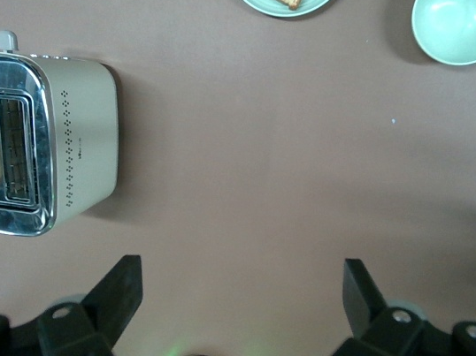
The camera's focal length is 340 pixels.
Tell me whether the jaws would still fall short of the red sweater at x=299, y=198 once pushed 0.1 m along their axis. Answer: no red sweater visible
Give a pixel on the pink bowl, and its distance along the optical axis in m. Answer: no pink bowl in this image
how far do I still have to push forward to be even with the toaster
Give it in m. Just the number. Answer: 0.302
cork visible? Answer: no
